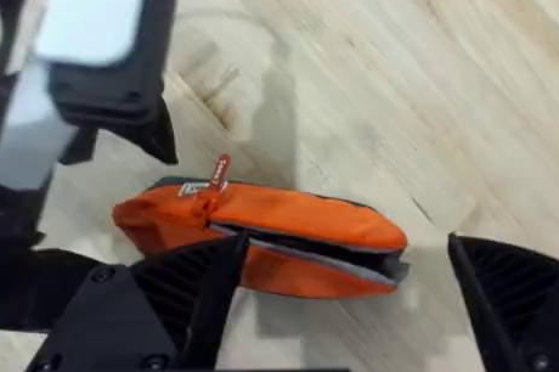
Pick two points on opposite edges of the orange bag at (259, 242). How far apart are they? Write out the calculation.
Real span ≈ 8.2 cm
Edge pixels: (245, 286), (277, 189)
Span in the image = √((277 - 245)² + (286 - 189)²) = 102 px
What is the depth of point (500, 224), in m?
0.425
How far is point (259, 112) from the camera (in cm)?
42.1
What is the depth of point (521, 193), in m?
0.429
